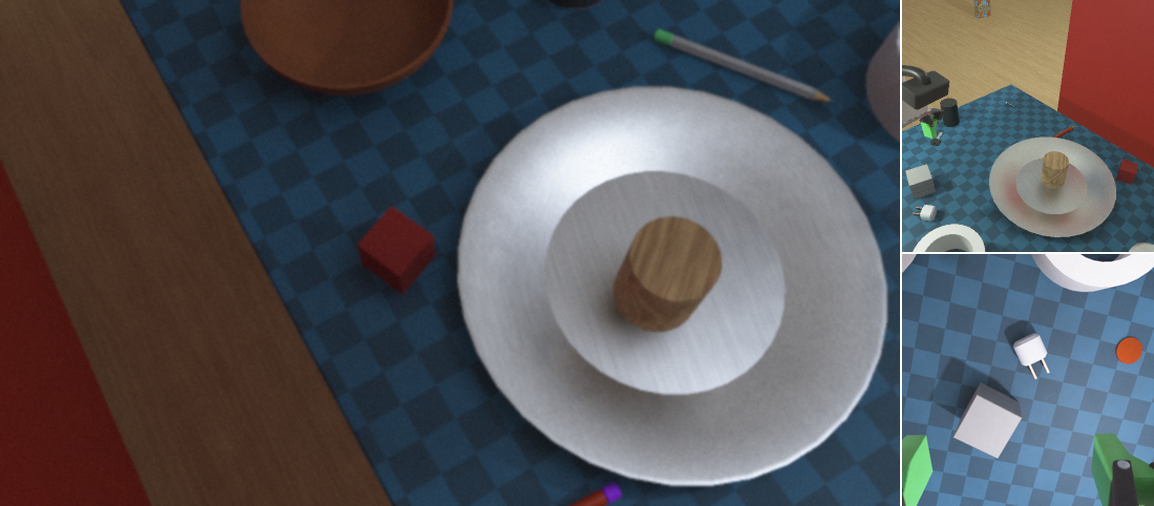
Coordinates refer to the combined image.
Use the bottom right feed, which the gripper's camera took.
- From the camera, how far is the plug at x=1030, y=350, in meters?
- The depth is 0.244 meters.
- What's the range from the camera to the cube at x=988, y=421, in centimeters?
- It's 23.3 centimeters away.
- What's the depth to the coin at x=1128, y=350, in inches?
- Roughly 10.7 inches from the viewpoint.
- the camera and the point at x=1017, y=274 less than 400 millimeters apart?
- Yes.
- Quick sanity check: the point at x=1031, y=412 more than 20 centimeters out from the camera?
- Yes.
